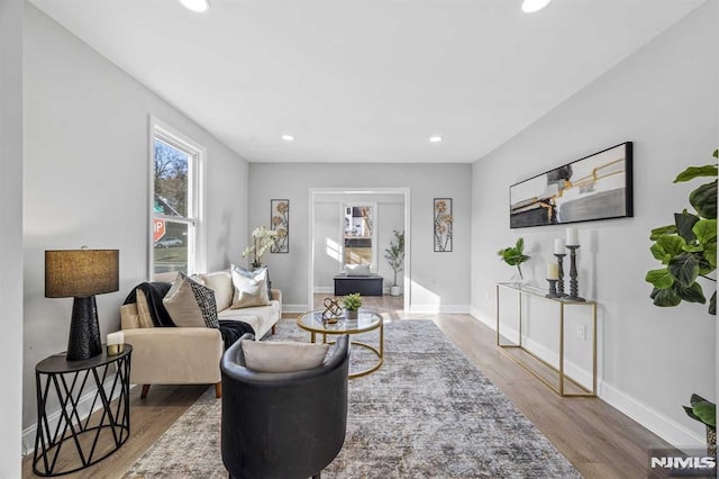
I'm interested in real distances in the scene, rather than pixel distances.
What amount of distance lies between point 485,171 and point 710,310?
3.65m

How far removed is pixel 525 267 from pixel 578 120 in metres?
1.63

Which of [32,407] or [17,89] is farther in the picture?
[32,407]

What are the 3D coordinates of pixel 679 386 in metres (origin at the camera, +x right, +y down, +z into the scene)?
(1.91, 0.88, 1.91)

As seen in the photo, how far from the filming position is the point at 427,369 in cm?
301

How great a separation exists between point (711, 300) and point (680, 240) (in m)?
0.30

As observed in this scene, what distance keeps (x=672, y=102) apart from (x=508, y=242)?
231 cm

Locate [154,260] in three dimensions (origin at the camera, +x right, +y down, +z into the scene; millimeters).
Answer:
(-1938, 197, 3020)

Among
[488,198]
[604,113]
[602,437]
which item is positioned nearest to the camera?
[602,437]

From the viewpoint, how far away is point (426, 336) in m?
4.00

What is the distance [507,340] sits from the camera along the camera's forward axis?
3969 millimetres

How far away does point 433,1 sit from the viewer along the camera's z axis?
177 centimetres

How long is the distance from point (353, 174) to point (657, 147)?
3910 mm

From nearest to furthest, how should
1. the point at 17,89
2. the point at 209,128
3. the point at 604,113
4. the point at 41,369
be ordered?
the point at 17,89, the point at 41,369, the point at 604,113, the point at 209,128

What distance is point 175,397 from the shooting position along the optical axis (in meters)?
2.51

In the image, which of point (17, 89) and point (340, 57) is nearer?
point (17, 89)

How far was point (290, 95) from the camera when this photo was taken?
9.43ft

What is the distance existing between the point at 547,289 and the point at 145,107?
4153mm

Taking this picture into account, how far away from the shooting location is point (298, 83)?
2.67 m

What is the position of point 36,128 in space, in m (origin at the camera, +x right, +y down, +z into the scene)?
(-1.88, -0.65, 1.86)

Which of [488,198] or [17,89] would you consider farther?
[488,198]

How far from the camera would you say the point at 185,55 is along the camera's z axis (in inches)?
90.0

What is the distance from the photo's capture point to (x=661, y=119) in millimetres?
2012
